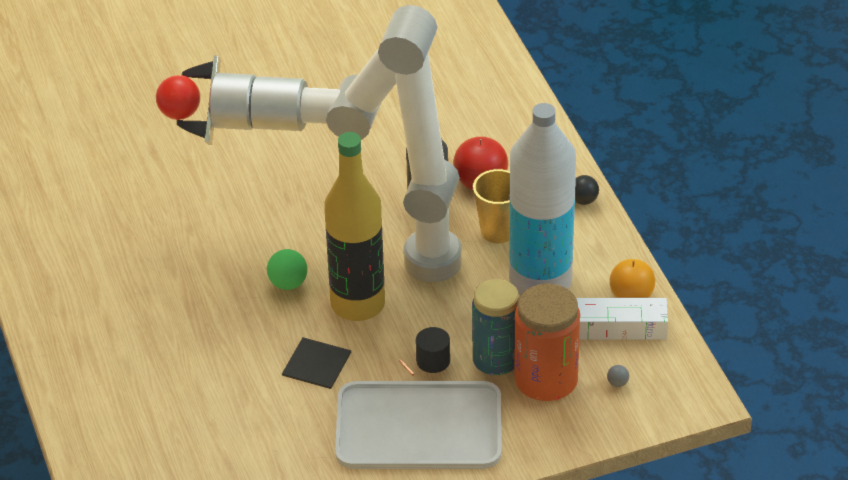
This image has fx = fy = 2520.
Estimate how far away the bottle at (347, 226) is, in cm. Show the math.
Physical span ≈ 7.3 cm
Endpoints: (326, 228), (381, 224)
Span in the image = √((381 - 326)² + (228 - 224)²) = 55 px
Depth = focal length · physical span / span in the image = 2520 · 7.3 / 55 = 334.5 cm
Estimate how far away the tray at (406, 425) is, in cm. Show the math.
Physical span ≈ 21.5 cm
Endpoints: (337, 425), (500, 425)
Span in the image = 500 - 337 = 163 px
Depth = focal length · physical span / span in the image = 2520 · 21.5 / 163 = 332.4 cm
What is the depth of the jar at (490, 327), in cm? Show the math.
Physical span ≈ 5.6 cm
Endpoints: (472, 327), (514, 327)
Span in the image = 514 - 472 = 42 px
Depth = focal length · physical span / span in the image = 2520 · 5.6 / 42 = 336.0 cm
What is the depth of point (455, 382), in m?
3.357
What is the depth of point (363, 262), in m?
3.381
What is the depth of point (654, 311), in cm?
341.0
